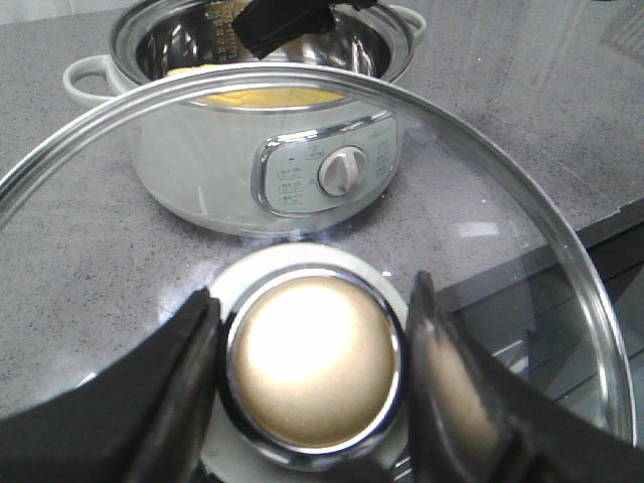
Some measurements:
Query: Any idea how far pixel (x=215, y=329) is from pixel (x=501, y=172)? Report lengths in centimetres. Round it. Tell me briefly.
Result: The distance separating pixel (x=215, y=329) and pixel (x=501, y=172) is roughly 14 cm.
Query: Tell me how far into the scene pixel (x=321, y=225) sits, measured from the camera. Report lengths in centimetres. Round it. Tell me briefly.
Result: The camera is separated from pixel (x=321, y=225) by 39 cm.
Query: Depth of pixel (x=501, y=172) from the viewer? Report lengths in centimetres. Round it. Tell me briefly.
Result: Looking through the camera, pixel (x=501, y=172) is about 20 cm away.
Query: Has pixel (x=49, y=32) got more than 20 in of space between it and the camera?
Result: yes
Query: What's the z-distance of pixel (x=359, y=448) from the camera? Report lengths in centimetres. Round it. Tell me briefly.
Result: Relative to the camera, pixel (x=359, y=448) sits at a depth of 10 cm.
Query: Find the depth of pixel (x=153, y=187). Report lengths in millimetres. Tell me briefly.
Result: The range from the camera to pixel (x=153, y=187) is 394 mm.
